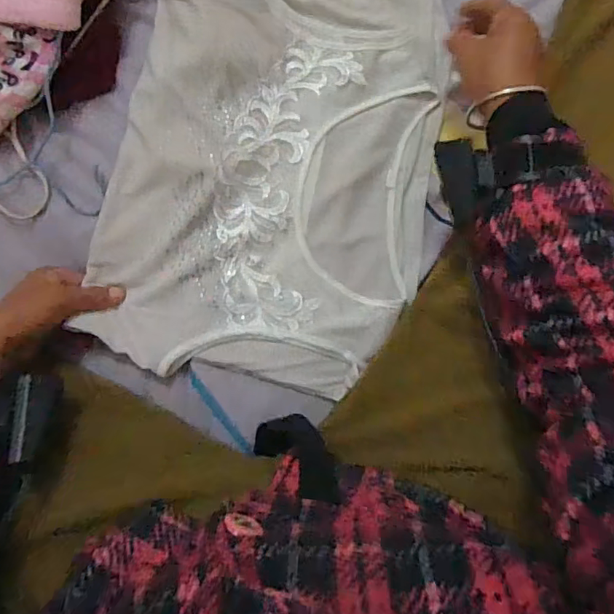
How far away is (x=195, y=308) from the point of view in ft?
1.613

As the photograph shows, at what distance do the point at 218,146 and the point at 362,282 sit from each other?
0.629ft

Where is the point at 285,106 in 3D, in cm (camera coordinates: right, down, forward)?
(-2.3, -20.5, 48.2)

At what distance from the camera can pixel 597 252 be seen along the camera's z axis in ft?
1.066

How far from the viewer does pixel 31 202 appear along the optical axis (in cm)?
49.2

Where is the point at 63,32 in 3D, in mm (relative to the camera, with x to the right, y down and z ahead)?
(-232, -260, 434)

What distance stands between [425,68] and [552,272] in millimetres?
265

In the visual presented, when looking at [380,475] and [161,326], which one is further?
[161,326]

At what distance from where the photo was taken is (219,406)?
49.7 centimetres

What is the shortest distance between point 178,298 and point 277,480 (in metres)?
0.190

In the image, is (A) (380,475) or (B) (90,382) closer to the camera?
(A) (380,475)

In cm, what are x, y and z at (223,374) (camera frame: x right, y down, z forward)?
(-7.9, 5.8, 49.4)

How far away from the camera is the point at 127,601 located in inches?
15.11

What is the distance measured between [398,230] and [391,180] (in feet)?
0.168

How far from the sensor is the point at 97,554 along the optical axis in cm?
39.6

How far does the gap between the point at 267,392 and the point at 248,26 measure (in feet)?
1.166

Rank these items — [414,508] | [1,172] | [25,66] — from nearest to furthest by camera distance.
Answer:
[414,508] < [25,66] < [1,172]

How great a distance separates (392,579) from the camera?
0.263 m

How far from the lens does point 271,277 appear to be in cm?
49.0

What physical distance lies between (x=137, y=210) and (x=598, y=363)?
1.335 feet

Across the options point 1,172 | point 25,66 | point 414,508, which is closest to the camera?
point 414,508

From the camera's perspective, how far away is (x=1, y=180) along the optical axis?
1.590ft
